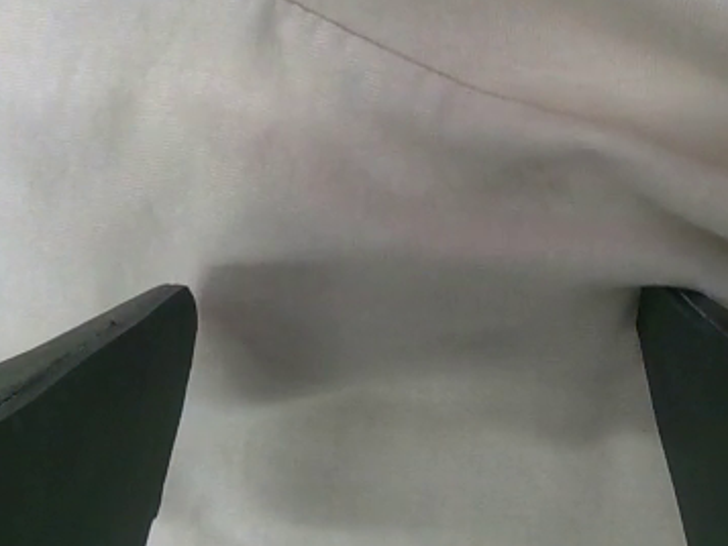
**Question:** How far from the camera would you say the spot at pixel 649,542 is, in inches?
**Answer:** 5.9 in

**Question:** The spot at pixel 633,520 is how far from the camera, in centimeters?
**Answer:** 15.0 cm

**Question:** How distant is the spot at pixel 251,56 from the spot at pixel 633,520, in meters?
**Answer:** 0.110 m

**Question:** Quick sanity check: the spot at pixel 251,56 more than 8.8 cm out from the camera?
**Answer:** yep

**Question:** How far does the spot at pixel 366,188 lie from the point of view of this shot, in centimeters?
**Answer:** 13.7 cm

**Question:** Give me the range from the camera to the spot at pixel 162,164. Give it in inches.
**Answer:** 6.0 in

